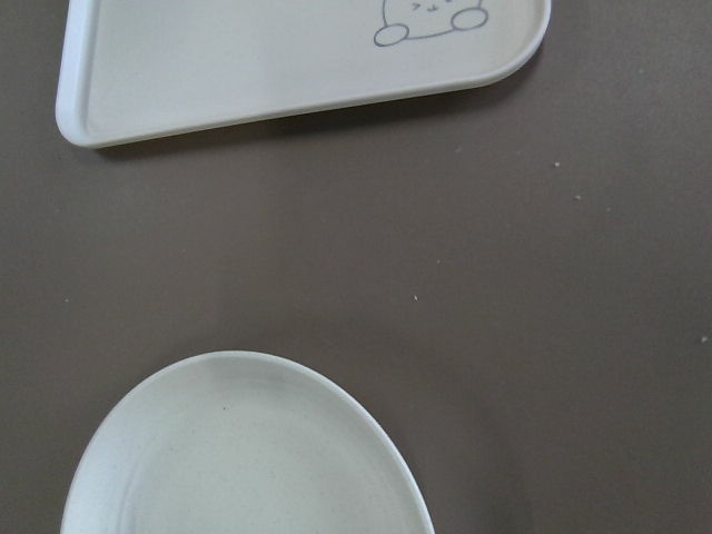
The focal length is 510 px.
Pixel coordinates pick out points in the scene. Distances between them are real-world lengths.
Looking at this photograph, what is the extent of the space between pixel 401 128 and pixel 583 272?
114mm

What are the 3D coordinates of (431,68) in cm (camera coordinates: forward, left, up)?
(26.4, -3.8, 10.1)

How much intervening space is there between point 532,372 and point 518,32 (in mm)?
163

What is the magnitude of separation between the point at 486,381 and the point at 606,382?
4.9 centimetres

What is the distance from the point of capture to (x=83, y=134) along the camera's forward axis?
1.100ft

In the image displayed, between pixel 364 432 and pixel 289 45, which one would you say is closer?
pixel 364 432

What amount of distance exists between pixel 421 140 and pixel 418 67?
39 mm

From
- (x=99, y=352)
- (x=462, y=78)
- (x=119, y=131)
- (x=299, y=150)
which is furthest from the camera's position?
(x=119, y=131)

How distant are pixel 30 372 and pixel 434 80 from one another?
30.1cm

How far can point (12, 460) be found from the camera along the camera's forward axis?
0.317 metres

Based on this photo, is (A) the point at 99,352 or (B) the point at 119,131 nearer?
(A) the point at 99,352

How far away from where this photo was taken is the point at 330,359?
10.15 inches

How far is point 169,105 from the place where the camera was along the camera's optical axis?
0.320 m

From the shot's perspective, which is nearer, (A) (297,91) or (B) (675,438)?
(B) (675,438)

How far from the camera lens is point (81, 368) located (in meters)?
0.311

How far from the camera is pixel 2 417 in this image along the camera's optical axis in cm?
32.6

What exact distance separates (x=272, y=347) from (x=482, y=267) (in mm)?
115

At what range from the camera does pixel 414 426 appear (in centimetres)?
23.8

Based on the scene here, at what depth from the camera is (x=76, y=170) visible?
0.342m

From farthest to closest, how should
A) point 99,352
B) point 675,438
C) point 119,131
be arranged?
point 119,131 > point 99,352 > point 675,438

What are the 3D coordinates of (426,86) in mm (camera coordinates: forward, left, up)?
(253, -34, 88)

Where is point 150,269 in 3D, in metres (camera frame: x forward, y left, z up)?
(0.306, 0.123, -0.003)

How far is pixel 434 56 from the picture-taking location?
0.265m
